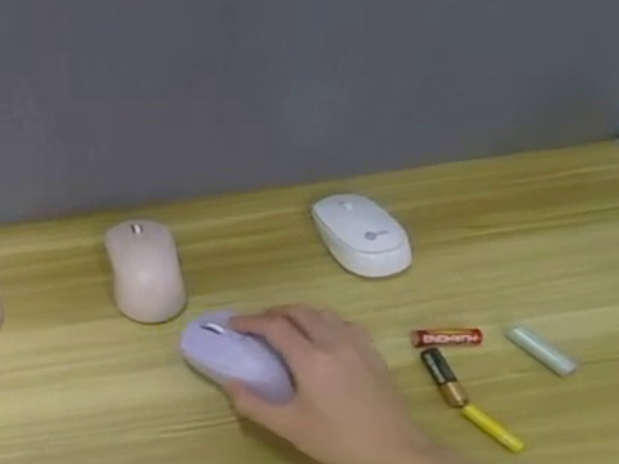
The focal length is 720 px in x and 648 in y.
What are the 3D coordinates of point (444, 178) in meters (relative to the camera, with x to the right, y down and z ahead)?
(0.119, -0.055, 0.762)

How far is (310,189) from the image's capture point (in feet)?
2.351

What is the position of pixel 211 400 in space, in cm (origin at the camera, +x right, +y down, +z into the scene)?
(-6.8, 13.9, 53.4)

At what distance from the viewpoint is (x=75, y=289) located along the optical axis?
1.915 ft

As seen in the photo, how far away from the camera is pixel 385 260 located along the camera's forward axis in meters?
0.642

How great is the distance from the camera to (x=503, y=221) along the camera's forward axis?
729mm

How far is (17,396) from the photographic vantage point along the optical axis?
0.503 m

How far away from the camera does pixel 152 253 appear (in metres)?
0.591

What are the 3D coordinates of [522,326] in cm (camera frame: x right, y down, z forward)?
(15.5, 8.2, 63.4)

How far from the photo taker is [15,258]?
59.5cm

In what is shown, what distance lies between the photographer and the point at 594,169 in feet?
2.630

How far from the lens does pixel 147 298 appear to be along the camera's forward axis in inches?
22.46
